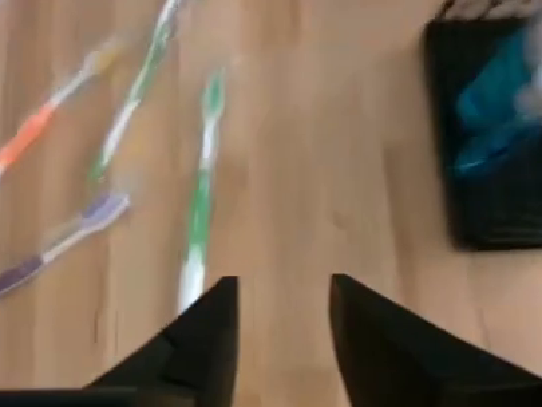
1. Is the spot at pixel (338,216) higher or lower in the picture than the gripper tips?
higher
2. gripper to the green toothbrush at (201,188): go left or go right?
left
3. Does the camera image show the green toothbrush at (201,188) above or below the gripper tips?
above
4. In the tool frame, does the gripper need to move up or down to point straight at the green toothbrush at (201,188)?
down
